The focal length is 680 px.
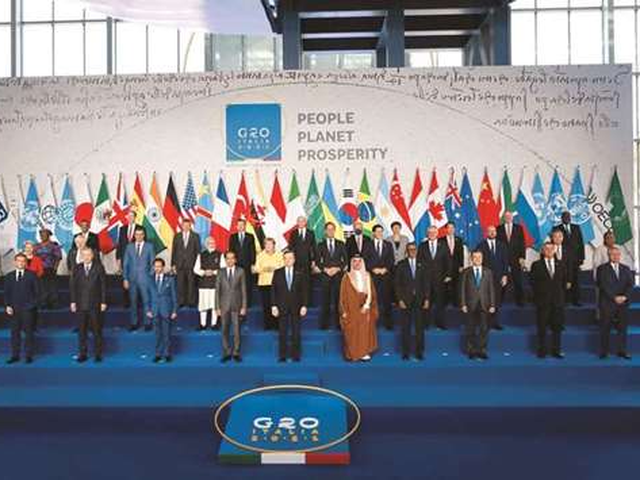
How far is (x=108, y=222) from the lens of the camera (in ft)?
40.1

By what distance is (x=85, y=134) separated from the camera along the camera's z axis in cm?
1230

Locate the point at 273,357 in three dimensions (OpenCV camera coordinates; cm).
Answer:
(-64, 164, 950)

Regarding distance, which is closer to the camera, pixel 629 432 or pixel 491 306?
pixel 629 432

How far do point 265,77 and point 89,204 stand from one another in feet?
12.8

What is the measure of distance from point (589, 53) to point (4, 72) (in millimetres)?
14083

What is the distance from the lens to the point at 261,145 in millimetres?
12195

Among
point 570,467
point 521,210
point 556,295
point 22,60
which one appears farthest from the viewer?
point 22,60

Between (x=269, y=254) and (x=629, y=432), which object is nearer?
(x=629, y=432)

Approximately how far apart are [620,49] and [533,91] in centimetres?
577

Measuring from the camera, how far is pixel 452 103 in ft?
40.0

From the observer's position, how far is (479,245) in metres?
10.3

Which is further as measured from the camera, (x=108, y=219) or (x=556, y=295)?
(x=108, y=219)

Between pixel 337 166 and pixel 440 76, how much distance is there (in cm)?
241

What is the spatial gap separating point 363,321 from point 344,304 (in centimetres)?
34

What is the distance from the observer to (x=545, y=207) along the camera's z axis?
1211 centimetres

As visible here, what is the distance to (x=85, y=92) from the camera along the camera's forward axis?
12298 millimetres

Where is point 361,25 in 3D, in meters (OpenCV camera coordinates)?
(0.87, -4.47, 14.28)

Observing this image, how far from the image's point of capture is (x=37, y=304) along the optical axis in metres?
9.38

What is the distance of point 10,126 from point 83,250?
4.29 metres

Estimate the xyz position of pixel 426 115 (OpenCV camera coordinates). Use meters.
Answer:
(1.89, -2.20, 12.20)

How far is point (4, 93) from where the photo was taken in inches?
484

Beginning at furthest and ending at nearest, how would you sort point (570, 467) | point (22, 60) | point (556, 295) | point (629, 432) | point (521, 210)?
point (22, 60)
point (521, 210)
point (556, 295)
point (629, 432)
point (570, 467)
